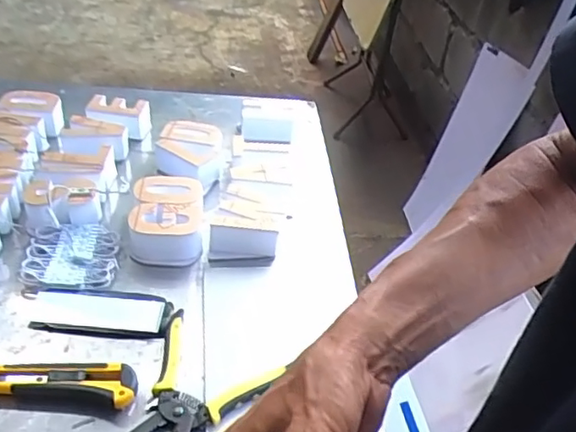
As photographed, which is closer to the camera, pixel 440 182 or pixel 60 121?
pixel 60 121

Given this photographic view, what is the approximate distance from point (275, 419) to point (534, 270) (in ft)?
0.677

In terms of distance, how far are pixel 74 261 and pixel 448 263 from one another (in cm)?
45.4

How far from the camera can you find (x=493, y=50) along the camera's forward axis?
1.846m

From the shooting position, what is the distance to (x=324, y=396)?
0.295m

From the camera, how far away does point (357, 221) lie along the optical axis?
204.6 centimetres

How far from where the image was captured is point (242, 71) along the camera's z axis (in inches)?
107.27

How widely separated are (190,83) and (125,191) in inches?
77.83

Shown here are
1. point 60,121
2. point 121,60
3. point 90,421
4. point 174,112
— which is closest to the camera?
point 90,421

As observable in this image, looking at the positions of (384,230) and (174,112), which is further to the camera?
(384,230)

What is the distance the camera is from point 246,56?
112.15 inches

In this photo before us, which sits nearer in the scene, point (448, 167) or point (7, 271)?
point (7, 271)

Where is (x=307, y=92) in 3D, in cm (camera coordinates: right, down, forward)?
(9.2, -59.2, 279.7)

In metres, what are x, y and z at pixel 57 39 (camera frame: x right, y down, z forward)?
(-1.059, -0.810, 2.671)

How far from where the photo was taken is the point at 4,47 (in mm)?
2553

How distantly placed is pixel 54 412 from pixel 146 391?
83 mm

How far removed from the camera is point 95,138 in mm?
804

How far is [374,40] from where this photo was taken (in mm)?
2374

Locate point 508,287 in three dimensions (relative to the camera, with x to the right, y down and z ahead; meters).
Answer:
(0.146, 0.047, 0.384)

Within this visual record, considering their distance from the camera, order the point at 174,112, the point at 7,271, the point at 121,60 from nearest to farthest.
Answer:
the point at 7,271 → the point at 174,112 → the point at 121,60

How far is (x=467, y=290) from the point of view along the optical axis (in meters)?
0.365

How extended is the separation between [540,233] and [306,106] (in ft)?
2.181

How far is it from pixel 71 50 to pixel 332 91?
118.0cm
